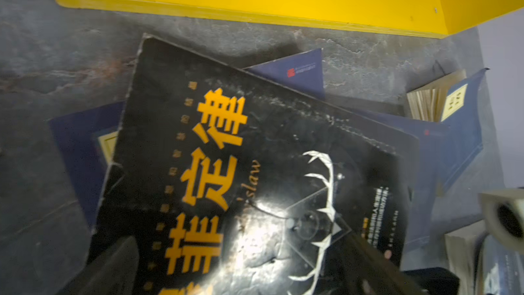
- Are the gripper fingertips closer than 0.71m to the yellow label at pixel column 454, row 102? (Y/N)
- Y
- Could you tell me the side and height adjustment to line the gripper up with the book at pixel column 243, row 166?
- 0.006m right, 0.016m up
